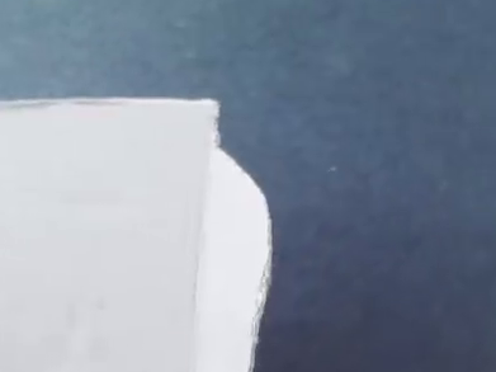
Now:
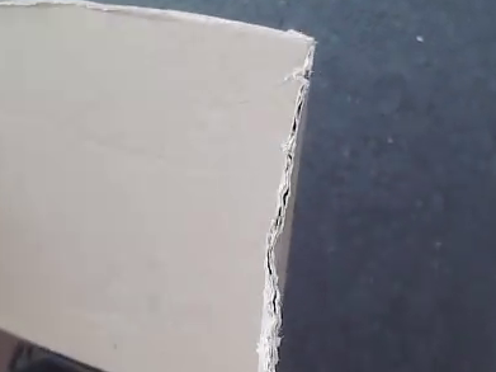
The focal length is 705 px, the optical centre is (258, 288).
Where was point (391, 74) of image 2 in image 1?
[307, 203]
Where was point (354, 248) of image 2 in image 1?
[283, 360]
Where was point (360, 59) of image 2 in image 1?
[279, 192]
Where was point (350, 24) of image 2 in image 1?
[269, 162]
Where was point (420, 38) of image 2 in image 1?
[333, 168]
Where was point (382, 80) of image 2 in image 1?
[299, 210]
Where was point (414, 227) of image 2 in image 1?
[336, 336]
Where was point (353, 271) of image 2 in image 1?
out of view
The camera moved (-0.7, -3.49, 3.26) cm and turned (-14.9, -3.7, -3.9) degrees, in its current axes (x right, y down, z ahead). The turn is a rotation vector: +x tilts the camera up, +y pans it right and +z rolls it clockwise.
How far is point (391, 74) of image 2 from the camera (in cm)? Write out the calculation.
Same point in image 1: (307, 203)
Lens distortion: too large to triangulate
Depth ~ 31.3 cm
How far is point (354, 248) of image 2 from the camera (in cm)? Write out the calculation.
Same point in image 1: (283, 360)
Lens distortion: small
Corrected for the turn = (283, 360) rotated by (14.9, 3.7, 3.9) degrees = (331, 179)
Parallax in y = 179 - 248 = -69 px
Pixels from centre = 179 - 288 = -109 px
Depth = (focal length * move down - pixels from centre * move ahead) / parallax = (705 * (-3.49) - (-109) * 3.26) / (-69) = (-2460.45 - (-355.34)) / (-69) = -2105.11 / (-69) = 30.5 cm
